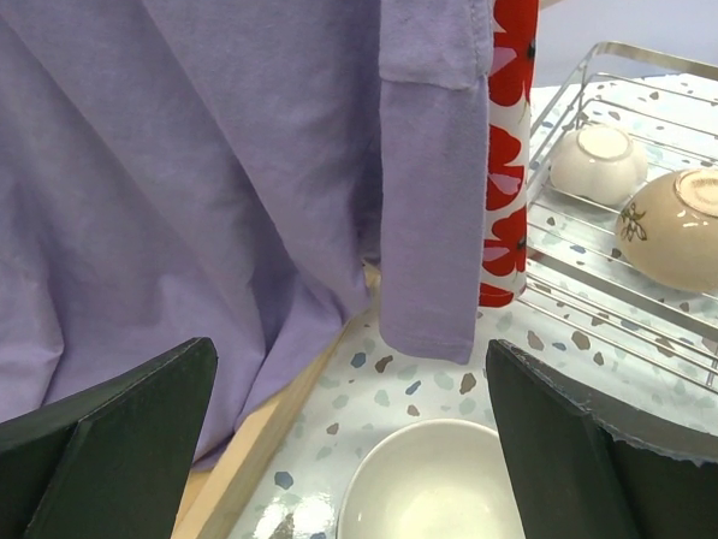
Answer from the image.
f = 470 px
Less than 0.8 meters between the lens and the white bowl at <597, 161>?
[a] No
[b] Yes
b

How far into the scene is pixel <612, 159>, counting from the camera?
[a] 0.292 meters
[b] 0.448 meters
b

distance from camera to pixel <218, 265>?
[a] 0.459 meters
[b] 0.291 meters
b

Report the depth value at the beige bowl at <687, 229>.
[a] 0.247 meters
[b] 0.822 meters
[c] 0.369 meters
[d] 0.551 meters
c

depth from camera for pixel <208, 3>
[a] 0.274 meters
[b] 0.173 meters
b

